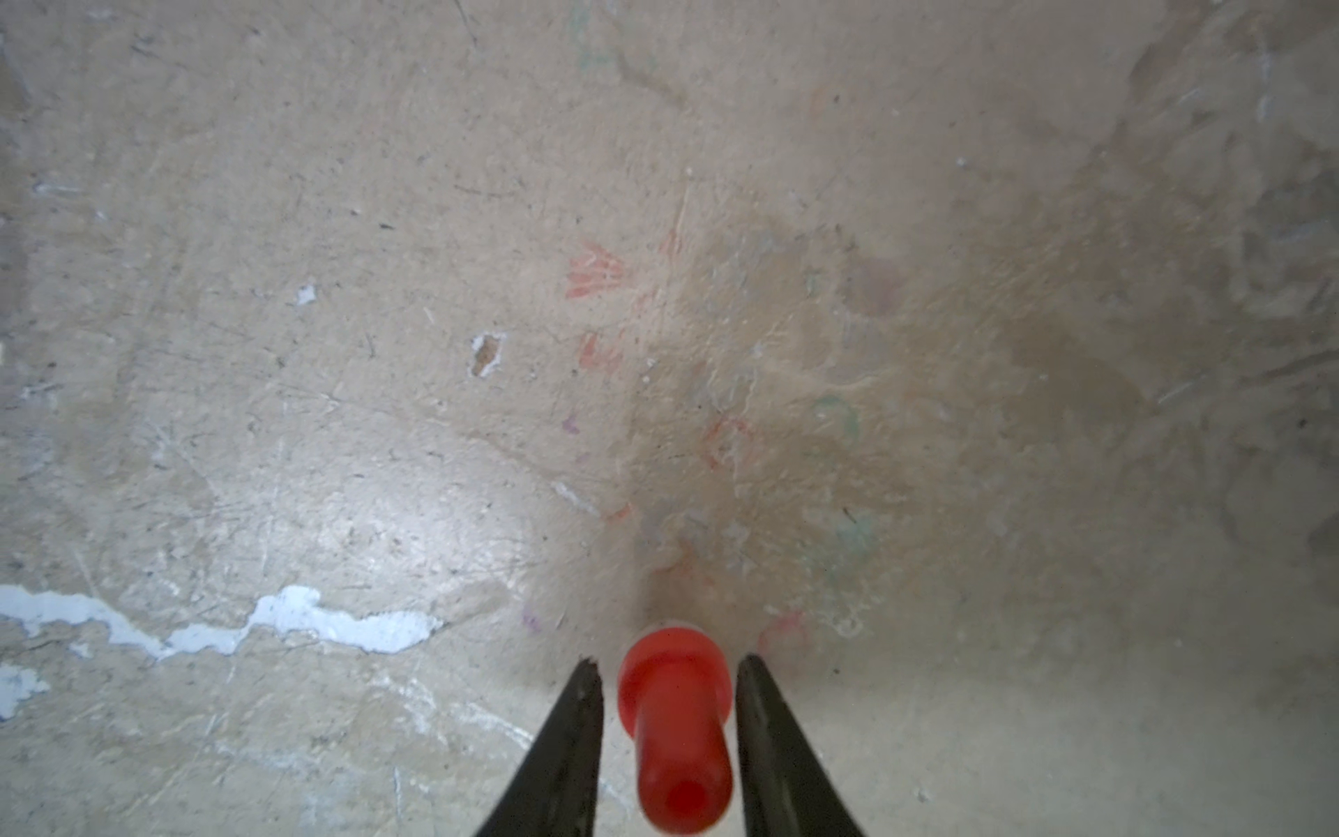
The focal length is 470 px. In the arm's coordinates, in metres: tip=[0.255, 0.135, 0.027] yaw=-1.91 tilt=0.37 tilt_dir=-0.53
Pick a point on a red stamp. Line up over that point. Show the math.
Red stamp: pixel (673, 695)
Where the gripper would land: (669, 684)
Gap right in the image ≈ 0.001 m
Gap up in the image ≈ -0.002 m
Image right, in the arm's axes = (cos(yaw), sin(yaw)) = (cos(-1.91), sin(-1.91)) = (-0.333, -0.943)
Image up, in the arm's axes = (-sin(yaw), cos(yaw)) = (0.943, -0.333)
Move = gap right × image right + gap up × image up = 0.001 × (-0.333, -0.943) + (-0.002) × (0.943, -0.333) = (-0.002, 0.000) m
Goal = tip + move = (0.255, 0.135) + (-0.002, 0.000) = (0.253, 0.135) m
Length of the move = √((-0.002)² + 0.000²) = 0.002 m
Lined up before moving (within 0.02 m)? 0.002 < 0.02, so yes
